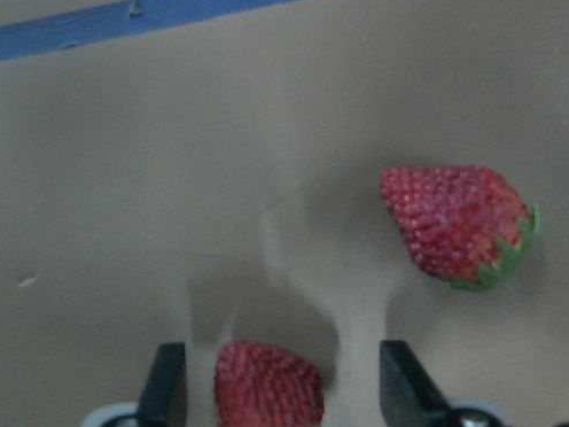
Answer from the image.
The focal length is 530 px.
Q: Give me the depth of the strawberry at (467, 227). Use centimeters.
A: approx. 12.3 cm
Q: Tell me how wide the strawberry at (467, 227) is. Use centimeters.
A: approx. 3.4 cm
